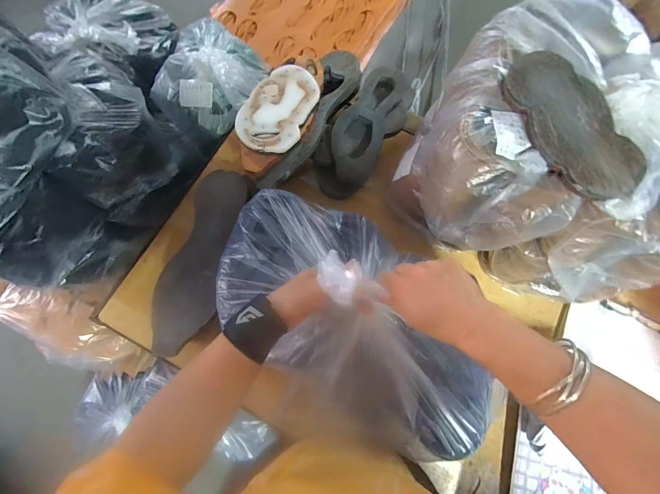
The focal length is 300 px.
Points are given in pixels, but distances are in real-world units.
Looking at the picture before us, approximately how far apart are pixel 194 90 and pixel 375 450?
71.5 centimetres

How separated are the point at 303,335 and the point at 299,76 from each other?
40.3 centimetres

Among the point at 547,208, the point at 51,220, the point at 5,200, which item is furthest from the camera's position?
the point at 51,220

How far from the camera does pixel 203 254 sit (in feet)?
1.64

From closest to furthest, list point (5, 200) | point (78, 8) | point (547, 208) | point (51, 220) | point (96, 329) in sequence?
point (547, 208) → point (5, 200) → point (51, 220) → point (96, 329) → point (78, 8)

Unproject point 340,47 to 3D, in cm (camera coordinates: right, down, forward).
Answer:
(4.2, -81.9, 123.1)

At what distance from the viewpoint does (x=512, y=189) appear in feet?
1.20

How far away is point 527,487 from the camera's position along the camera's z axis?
46.2cm

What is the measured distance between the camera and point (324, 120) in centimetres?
55.4

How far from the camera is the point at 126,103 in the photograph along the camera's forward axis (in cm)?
49.5

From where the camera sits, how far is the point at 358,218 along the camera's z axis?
446 millimetres

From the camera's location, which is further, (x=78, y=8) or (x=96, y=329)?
(x=78, y=8)

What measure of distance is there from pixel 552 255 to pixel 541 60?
0.807 ft

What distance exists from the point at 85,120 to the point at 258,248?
1.035 ft

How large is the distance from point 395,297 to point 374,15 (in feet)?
4.59

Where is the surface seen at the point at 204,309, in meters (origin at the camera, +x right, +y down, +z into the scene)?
(-0.204, 0.101, 0.489)

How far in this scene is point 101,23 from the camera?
0.69 meters

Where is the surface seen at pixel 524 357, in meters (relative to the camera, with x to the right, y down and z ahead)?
(0.150, 0.085, 0.232)

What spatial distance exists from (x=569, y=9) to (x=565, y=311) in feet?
1.53

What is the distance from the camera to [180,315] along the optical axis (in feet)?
1.58

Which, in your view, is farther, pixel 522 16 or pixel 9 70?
pixel 522 16

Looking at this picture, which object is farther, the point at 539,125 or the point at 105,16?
the point at 105,16

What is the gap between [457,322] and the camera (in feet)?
0.87
